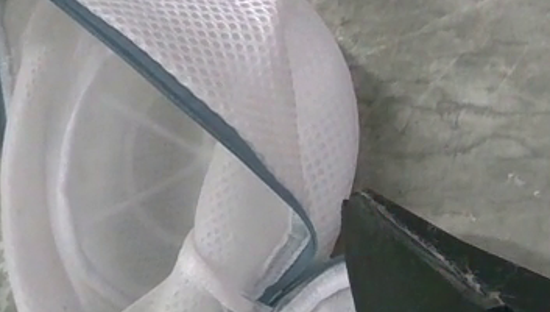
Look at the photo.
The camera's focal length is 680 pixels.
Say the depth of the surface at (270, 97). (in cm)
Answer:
about 23.9cm
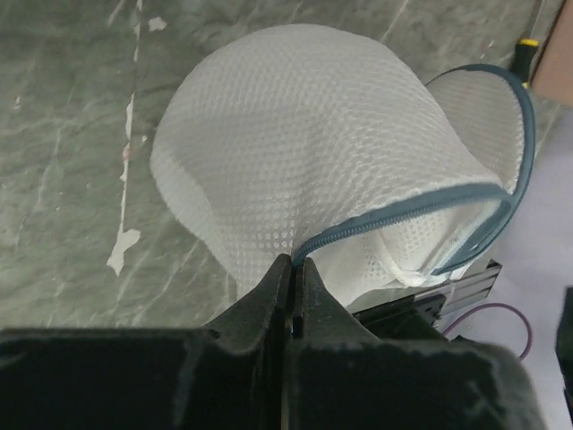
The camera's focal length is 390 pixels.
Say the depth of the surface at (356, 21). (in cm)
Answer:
about 26.6cm
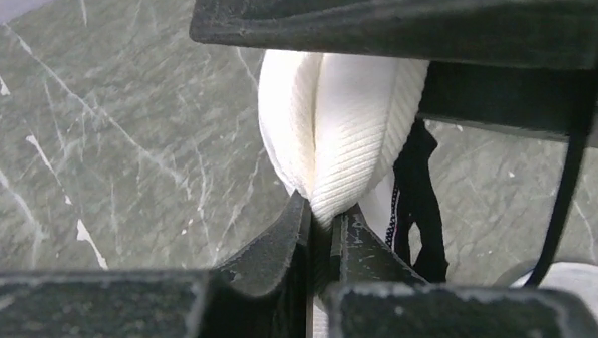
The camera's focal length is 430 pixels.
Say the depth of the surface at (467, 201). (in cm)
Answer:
about 38.9cm
